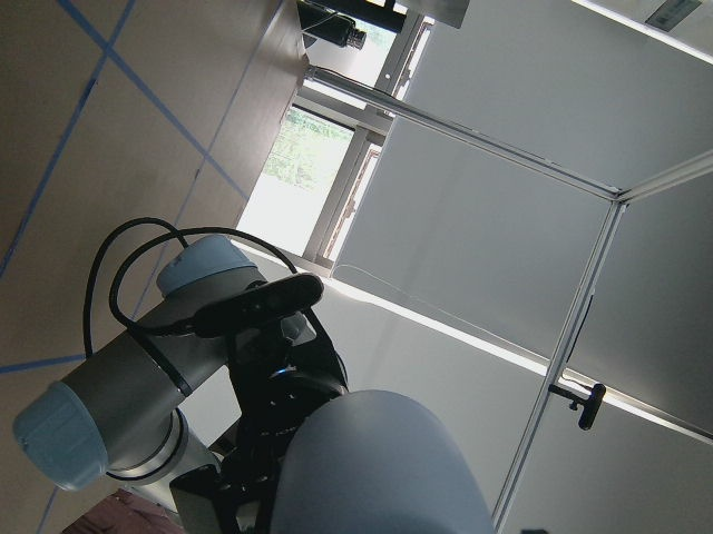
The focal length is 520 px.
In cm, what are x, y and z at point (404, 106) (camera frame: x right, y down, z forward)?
(12.6, -42.7, 135.1)

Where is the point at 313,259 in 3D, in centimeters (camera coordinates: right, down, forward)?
(-22.7, -5.0, 273.2)

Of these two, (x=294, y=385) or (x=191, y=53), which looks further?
(x=191, y=53)

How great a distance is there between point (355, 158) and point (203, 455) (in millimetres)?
2345

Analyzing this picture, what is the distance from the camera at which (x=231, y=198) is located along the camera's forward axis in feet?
3.99

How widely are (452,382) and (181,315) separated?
6.784 feet

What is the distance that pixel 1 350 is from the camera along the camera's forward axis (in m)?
0.61

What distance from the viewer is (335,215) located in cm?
274.2

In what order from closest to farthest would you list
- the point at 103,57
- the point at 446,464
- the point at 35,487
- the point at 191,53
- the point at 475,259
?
the point at 446,464
the point at 103,57
the point at 191,53
the point at 35,487
the point at 475,259

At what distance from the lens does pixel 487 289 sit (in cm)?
236.7

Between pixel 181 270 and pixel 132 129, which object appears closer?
pixel 181 270

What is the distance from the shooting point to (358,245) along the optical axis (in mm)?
2424

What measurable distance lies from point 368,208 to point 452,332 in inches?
27.17

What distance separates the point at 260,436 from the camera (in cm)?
29.4

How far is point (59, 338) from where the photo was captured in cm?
73.1

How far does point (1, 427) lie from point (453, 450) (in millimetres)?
700

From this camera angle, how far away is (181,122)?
0.82 metres

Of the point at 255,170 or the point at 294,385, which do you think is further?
the point at 255,170

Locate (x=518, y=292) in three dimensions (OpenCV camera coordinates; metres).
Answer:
(0.740, 0.104, 2.362)

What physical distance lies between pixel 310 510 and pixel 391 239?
7.335 ft

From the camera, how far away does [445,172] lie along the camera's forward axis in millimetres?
2381

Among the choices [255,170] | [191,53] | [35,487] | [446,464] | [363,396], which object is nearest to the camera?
[446,464]

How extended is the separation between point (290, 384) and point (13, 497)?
0.70m
